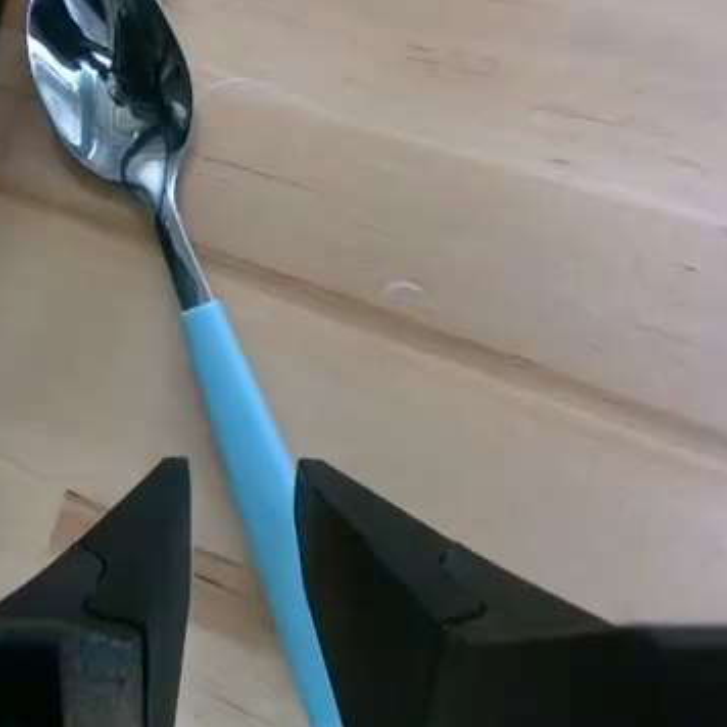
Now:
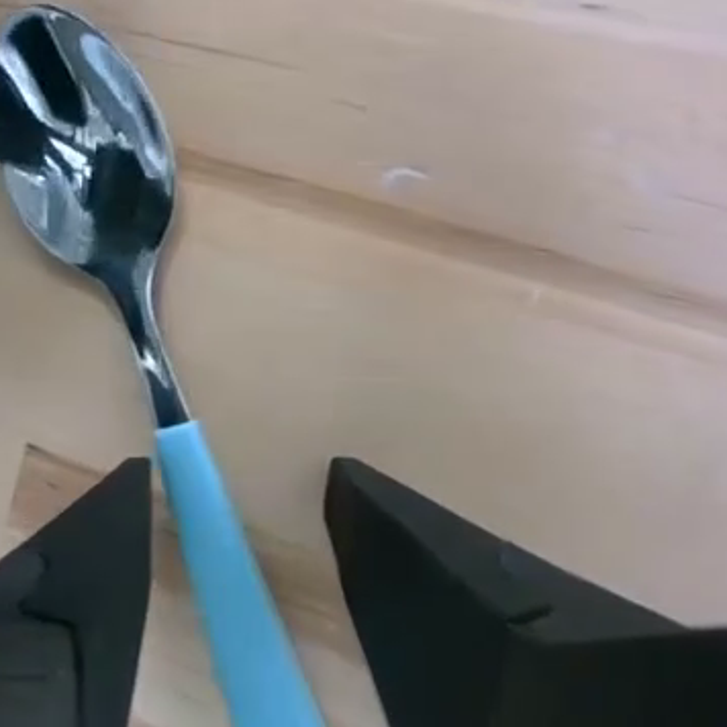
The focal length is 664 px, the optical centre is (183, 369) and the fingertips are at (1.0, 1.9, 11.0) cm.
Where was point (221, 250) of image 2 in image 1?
[245, 335]
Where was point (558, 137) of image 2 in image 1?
[532, 267]
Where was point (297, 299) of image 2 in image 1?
[306, 380]
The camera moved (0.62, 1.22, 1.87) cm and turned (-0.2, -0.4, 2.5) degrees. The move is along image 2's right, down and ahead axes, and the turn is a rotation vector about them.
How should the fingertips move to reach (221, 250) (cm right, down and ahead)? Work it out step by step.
Same point in image 1: (245, 335)
Lens distortion: small
Corrected for the turn = (245, 335) rotated by (0.2, 0.4, -2.5) degrees = (248, 330)
Parallax in y = 330 - 250 = 80 px
Pixels from centre = 330 - 369 = -39 px
Depth = (focal length * move down - pixels from centre * move ahead) / parallax = (664 * 1.22 - (-39) * 1.87) / 80 = (810.08 - (-72.93)) / 80 = 883.01 / 80 = 11.0 cm
Right of the camera = (x - centre x) * depth / focal length = (221 - 183) * 11.0 / 664 = 0.6 cm
Down from the camera = (y - centre y) * depth / focal length = (250 - 369) * 11.0 / 664 = -2.0 cm
Offset = (right, down, depth) - fingertips = (0.6, -2.0, 11.0) - (1.0, 1.9, 11.0) = (-0.4, -3.9, 0.0) cm
Between the fingers? no
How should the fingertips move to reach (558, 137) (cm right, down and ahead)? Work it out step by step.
Same point in image 1: (532, 267)
Lens distortion: small
Corrected for the turn = (532, 267) rotated by (0.2, 0.4, -2.5) degrees = (533, 249)
Parallax in y = 249 - 137 = 112 px
Pixels from centre = 249 - 369 = -120 px
Depth = (focal length * move down - pixels from centre * move ahead) / parallax = (664 * 1.22 - (-120) * 1.87) / 112 = (810.08 - (-224.4)) / 112 = 1034.48 / 112 = 9.2 cm
Right of the camera = (x - centre x) * depth / focal length = (558 - 183) * 9.2 / 664 = 5.2 cm
Down from the camera = (y - centre y) * depth / focal length = (137 - 369) * 9.2 / 664 = -3.2 cm
Offset = (right, down, depth) - fingertips = (5.2, -3.2, 9.2) - (1.0, 1.9, 11.0) = (4.2, -5.1, -1.8) cm
Between the fingers? no
